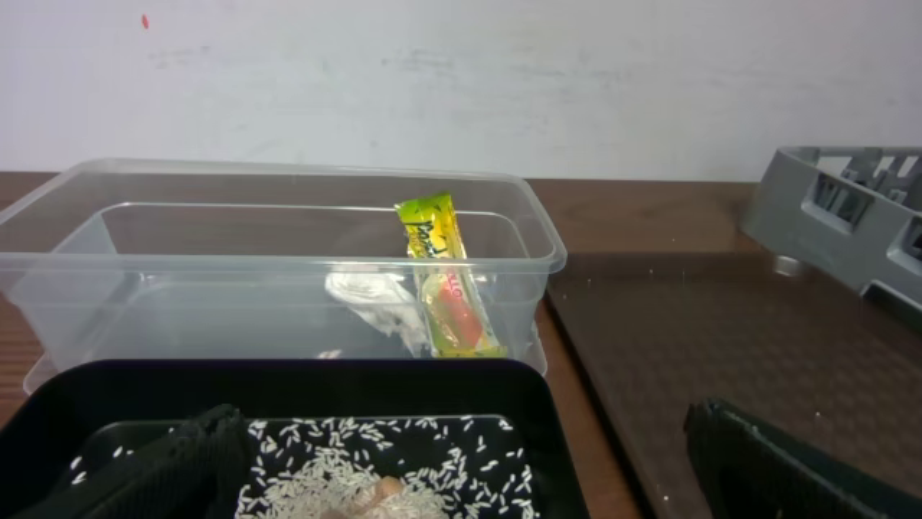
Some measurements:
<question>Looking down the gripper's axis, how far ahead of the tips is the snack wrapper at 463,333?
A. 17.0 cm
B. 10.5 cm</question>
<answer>A</answer>
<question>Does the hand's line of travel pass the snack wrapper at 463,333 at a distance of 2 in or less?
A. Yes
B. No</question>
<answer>B</answer>
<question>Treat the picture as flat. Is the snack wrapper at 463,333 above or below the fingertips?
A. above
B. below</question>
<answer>A</answer>
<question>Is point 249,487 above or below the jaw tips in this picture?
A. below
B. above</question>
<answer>A</answer>
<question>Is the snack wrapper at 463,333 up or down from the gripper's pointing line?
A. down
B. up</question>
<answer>A</answer>
